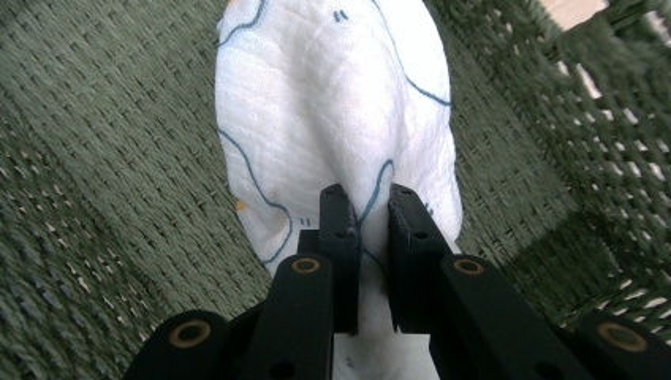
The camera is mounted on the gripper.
Prompt: Find the depth of pixel (307, 358).
A: 9.5 centimeters B: 5.0 centimeters
Response: B

Prompt: Which one is closer to the lens, pixel (527, 75) or pixel (236, 239), in this image?
A: pixel (527, 75) B: pixel (236, 239)
Response: A

Prompt: Are the camera and pixel (635, 307) separated by more than 10 centimeters?
A: Yes B: No
Response: A

